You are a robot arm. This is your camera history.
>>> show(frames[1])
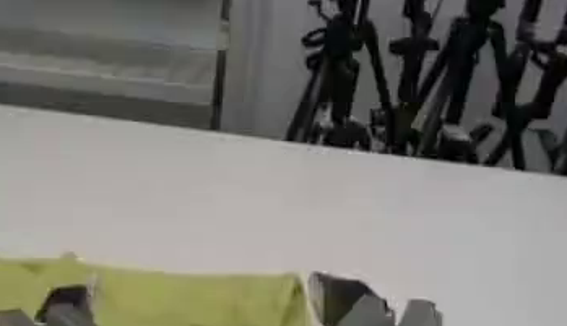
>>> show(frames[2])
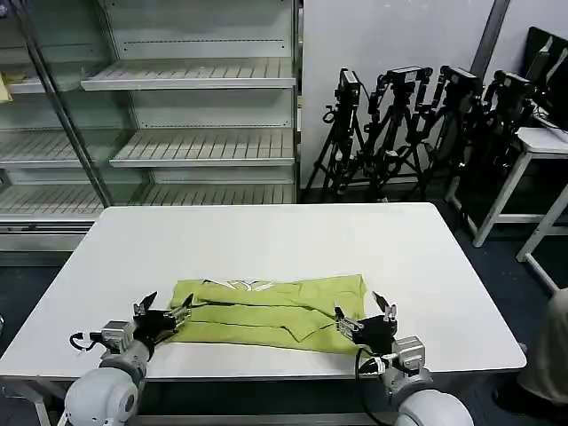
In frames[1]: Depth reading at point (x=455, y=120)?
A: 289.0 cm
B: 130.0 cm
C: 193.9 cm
B

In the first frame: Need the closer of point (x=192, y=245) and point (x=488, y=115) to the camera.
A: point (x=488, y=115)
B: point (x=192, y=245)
B

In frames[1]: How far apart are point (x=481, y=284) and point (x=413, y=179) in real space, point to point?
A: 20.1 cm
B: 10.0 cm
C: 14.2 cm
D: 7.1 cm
A

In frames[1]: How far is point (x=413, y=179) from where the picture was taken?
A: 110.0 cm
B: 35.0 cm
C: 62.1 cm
C

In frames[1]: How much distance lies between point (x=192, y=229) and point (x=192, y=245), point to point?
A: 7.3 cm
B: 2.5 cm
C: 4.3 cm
B

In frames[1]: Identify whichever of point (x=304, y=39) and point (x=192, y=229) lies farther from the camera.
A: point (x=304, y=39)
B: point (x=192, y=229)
A

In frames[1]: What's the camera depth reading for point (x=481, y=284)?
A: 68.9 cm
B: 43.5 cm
B

